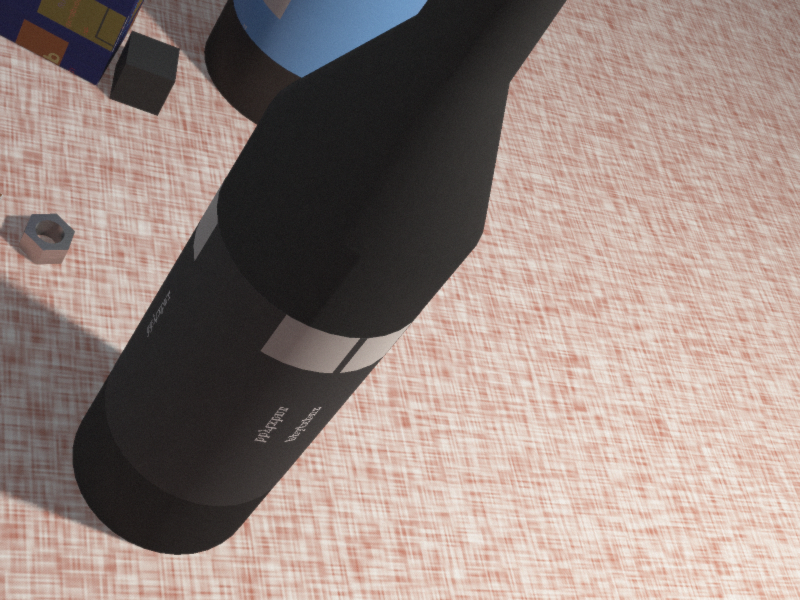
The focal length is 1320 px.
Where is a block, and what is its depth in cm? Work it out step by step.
Position in the image: (145, 73)
Edge pixels: (132, 106), (158, 40)
Size in pixels = √((158 - 132)² + (106 - 40)²) = 71 px
Physical size ≈ 3.4 cm
Distance from the camera = focal length × physical size / size in pixels = 1320 × 3.4 / 71 = 63.2 cm
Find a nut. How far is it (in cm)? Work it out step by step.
Position in the image: (50, 230)
Edge pixels: (37, 263), (56, 214)
Size in pixels = √((56 - 37)² + (263 - 214)²) = 53 px
Physical size ≈ 2.3 cm
Distance from the camera = focal length × physical size / size in pixels = 1320 × 2.3 / 53 = 57.3 cm
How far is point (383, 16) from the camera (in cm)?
62.4
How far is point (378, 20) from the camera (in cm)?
62.5
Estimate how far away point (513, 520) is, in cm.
59.8
